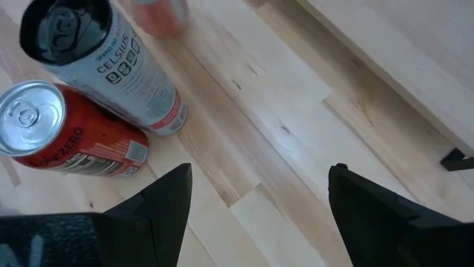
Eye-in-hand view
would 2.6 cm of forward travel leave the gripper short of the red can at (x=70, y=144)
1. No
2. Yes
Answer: 2
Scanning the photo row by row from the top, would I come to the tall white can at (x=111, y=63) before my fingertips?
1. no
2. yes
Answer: 2
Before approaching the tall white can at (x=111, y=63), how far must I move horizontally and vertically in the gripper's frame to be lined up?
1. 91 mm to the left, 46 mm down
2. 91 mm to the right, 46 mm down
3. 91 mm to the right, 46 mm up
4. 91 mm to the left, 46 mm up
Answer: 4
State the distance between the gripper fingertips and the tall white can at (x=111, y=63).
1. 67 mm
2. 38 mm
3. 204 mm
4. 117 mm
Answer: 4
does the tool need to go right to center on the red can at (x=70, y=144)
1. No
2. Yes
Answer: 1
